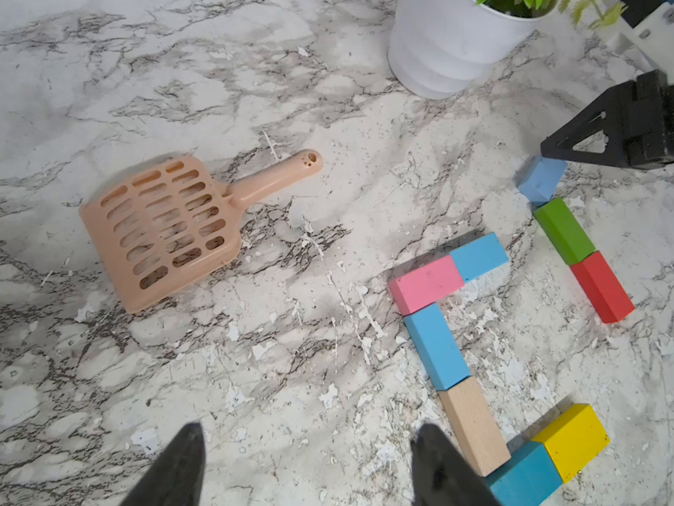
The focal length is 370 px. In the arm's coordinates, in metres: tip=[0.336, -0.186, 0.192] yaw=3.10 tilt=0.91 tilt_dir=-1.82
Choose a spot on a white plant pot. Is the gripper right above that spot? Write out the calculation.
White plant pot: at (452, 36)
Going straight down, the gripper lands at: (242, 415)
Gap right in the picture ≈ 0.153 m
Gap up in the picture ≈ 0.278 m
Picture right, in the arm's axes = (cos(yaw), sin(yaw)) = (cos(3.10), sin(3.10)) = (-0.999, 0.042)
Picture up, in the arm's axes = (-sin(yaw), cos(yaw)) = (-0.042, -0.999)
Move = gap right × picture right + gap up × picture up = 0.153 × (-0.999, 0.042) + 0.278 × (-0.042, -0.999) = (-0.165, -0.271) m
New position = tip + move = (0.336, -0.186) + (-0.165, -0.271) = (0.171, -0.457) m
Length of the move = √((-0.165)² + (-0.271)²) = 0.317 m
Lined up (within 0.02 m)? 0.317 ≥ 0.02, so no
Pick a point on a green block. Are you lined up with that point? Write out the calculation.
Green block: at (561, 227)
Going straight down, the gripper lands at: (242, 415)
Gap right in the picture ≈ 0.302 m
Gap up in the picture ≈ 0.156 m
Picture right, in the arm's axes = (cos(yaw), sin(yaw)) = (cos(3.10), sin(3.10)) = (-0.999, 0.042)
Picture up, in the arm's axes = (-sin(yaw), cos(yaw)) = (-0.042, -0.999)
Move = gap right × picture right + gap up × picture up = 0.302 × (-0.999, 0.042) + 0.156 × (-0.042, -0.999) = (-0.308, -0.143) m
New position = tip + move = (0.336, -0.186) + (-0.308, -0.143) = (0.028, -0.329) m
Length of the move = √((-0.308)² + (-0.143)²) = 0.340 m
Lined up (within 0.02 m)? 0.340 ≥ 0.02, so no
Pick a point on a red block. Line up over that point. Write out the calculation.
Red block: at (608, 297)
Going straight down, the gripper lands at: (242, 415)
Gap right in the picture ≈ 0.338 m
Gap up in the picture ≈ 0.092 m
Picture right, in the arm's axes = (cos(yaw), sin(yaw)) = (cos(3.10), sin(3.10)) = (-0.999, 0.042)
Picture up, in the arm's axes = (-sin(yaw), cos(yaw)) = (-0.042, -0.999)
Move = gap right × picture right + gap up × picture up = 0.338 × (-0.999, 0.042) + 0.092 × (-0.042, -0.999) = (-0.342, -0.078) m
New position = tip + move = (0.336, -0.186) + (-0.342, -0.078) = (-0.006, -0.264) m
Length of the move = √((-0.342)² + (-0.078)²) = 0.351 m
Lined up before the move (within 0.02 m)? 0.351 ≥ 0.02, so no
